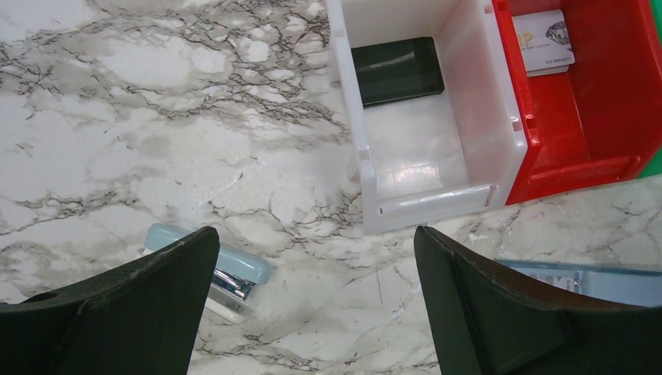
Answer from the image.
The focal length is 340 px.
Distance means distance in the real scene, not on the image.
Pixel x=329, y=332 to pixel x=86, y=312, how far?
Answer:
As the crow flies, pixel x=329, y=332 to pixel x=86, y=312 is 0.252 m.
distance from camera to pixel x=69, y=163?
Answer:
Relative to the camera, pixel x=69, y=163 sits at a depth of 0.296 m.
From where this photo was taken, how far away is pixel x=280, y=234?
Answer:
Pixel x=280, y=234 has a depth from the camera of 0.300 m.
